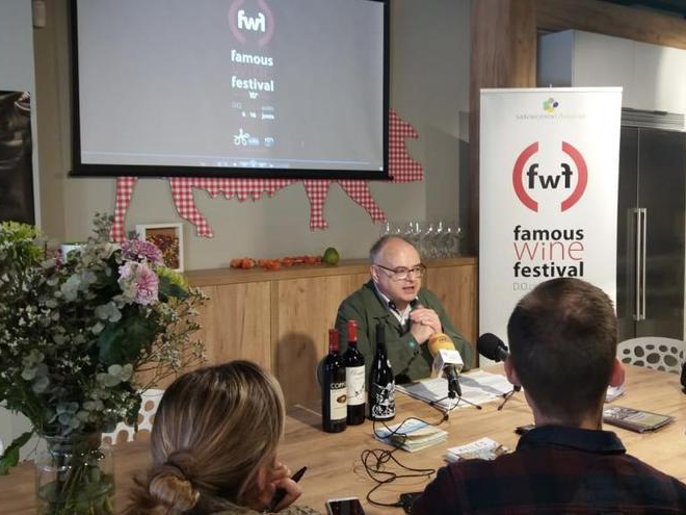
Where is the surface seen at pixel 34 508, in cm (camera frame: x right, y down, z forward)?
(-67, 54, 161)

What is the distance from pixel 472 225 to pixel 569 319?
11.2 feet

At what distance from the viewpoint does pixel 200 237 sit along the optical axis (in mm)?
3849

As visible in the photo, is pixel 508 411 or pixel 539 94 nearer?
pixel 508 411

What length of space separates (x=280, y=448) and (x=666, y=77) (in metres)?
4.06

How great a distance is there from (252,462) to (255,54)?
3.13 m

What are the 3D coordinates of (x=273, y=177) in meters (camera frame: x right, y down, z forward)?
(-0.38, -0.44, 4.05)

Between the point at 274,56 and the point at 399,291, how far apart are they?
5.56 ft

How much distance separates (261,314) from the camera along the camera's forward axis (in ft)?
11.9

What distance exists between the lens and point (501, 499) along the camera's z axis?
3.65 feet

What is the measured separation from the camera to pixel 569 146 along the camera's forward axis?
3.90 m

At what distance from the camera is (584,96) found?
3.89 meters

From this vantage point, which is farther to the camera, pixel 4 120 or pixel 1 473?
pixel 4 120

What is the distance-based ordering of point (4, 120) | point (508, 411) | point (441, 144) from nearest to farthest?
point (508, 411)
point (4, 120)
point (441, 144)

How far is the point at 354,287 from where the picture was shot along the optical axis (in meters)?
3.94

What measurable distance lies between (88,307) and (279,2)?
3.03 m

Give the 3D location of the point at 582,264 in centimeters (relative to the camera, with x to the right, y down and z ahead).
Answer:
(132, 4, 394)

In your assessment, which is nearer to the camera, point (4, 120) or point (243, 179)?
point (4, 120)

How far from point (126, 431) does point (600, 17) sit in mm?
3809

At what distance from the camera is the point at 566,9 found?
14.5 feet

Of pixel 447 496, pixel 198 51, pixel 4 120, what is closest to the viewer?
pixel 447 496

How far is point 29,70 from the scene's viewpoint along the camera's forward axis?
313 centimetres

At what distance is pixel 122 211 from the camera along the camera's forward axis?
360 centimetres
